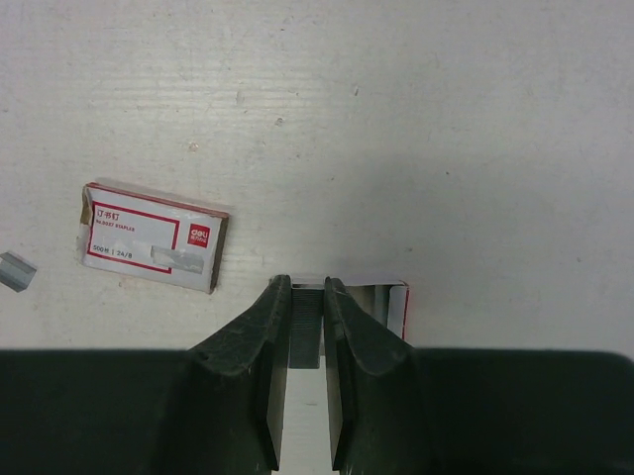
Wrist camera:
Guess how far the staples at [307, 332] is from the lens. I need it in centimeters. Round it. Around 14 centimeters.
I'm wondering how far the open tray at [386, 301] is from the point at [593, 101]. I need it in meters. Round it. Around 0.14 meters.
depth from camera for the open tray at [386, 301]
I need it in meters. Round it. Looks like 0.20 meters.
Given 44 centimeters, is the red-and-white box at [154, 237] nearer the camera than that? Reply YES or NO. YES
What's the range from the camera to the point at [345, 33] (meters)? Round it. It's roughly 0.18 meters from the lens.
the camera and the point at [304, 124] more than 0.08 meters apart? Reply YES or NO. YES
